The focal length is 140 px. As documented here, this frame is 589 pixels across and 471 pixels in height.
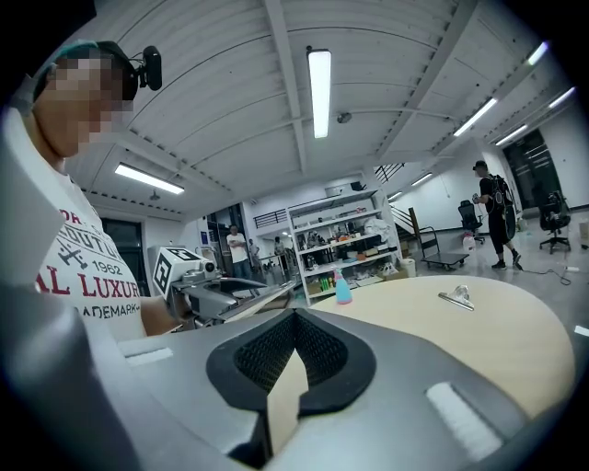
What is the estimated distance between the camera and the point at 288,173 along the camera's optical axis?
3072 mm

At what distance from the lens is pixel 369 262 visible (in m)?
2.71

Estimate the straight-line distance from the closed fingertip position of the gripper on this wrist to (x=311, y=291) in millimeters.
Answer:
2630

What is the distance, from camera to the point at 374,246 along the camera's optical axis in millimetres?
2481

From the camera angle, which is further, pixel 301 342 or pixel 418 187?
pixel 418 187

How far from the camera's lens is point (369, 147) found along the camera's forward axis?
100.99 inches

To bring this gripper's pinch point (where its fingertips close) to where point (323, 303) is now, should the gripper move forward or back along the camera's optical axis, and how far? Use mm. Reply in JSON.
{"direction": "forward", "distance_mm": 634}

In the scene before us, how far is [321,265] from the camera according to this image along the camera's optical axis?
2.91 metres

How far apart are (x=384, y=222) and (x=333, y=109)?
2.07 m

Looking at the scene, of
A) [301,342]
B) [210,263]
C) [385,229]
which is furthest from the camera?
[385,229]

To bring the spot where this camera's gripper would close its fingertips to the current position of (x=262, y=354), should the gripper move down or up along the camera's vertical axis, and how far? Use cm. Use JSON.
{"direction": "down", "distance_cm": 1.9}

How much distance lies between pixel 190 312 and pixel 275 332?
19.1cm

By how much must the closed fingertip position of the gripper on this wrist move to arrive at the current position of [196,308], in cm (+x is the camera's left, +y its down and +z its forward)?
(12.8, 4.6, 4.7)

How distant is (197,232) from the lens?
13.246 feet

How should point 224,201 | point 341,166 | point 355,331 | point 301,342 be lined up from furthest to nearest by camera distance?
point 224,201
point 341,166
point 301,342
point 355,331

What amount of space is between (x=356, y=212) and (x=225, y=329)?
290.3 cm

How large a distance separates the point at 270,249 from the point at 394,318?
436.5 cm

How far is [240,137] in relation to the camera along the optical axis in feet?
5.64

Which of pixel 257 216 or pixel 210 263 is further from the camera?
pixel 257 216

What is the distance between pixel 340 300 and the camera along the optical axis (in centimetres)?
66.9

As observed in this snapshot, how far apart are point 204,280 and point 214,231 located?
5.19 meters

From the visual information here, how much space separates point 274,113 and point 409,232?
19.116 feet

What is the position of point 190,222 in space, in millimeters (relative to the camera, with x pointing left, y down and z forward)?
(3168, -420, 3636)

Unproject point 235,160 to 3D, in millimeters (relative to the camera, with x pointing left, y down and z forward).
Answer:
(1074, -1350, 2193)

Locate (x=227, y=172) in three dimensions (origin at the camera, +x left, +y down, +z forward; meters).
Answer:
(1.340, -1.263, 2.463)

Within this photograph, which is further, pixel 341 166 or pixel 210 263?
pixel 341 166

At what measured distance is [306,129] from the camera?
6.057ft
